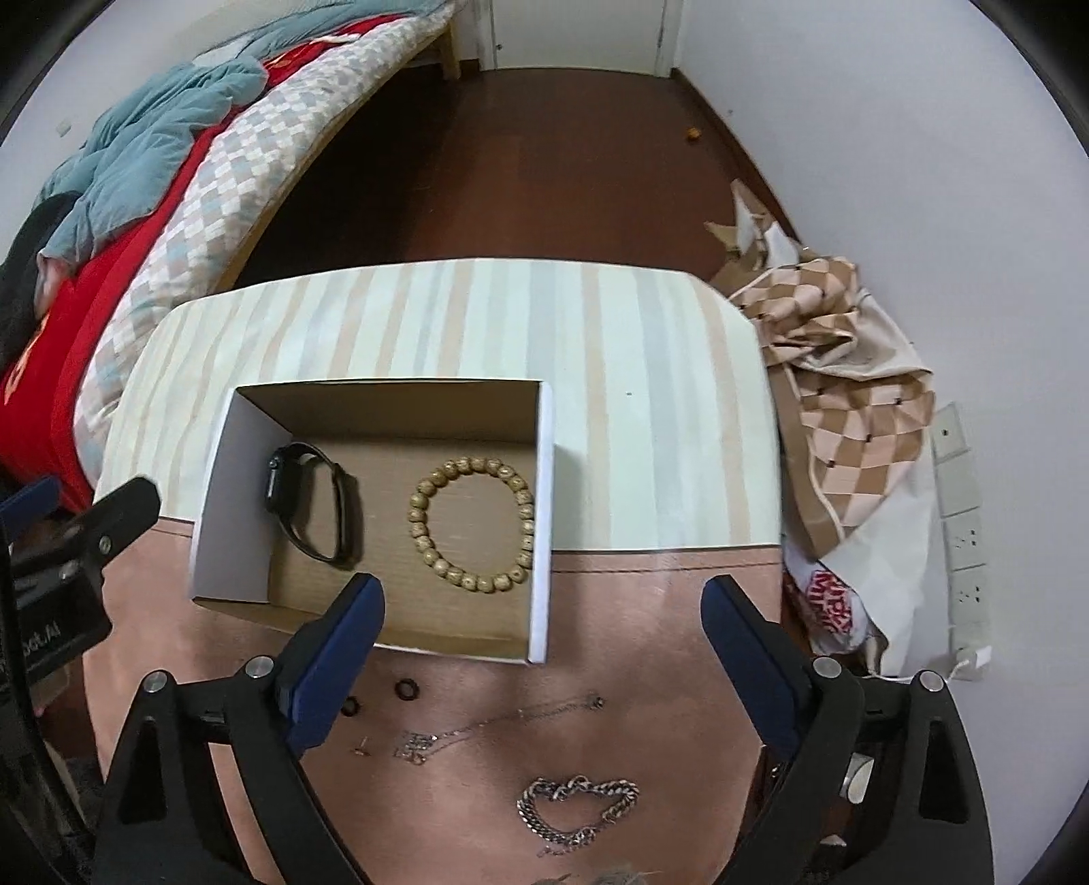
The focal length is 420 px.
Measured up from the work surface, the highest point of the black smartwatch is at 1.3 in.
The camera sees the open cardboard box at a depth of 9.6 in.
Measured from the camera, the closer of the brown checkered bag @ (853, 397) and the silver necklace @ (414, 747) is the silver necklace.
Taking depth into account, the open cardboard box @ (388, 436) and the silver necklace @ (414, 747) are 7.4 in apart.
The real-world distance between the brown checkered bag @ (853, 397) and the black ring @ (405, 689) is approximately 26.9 in.
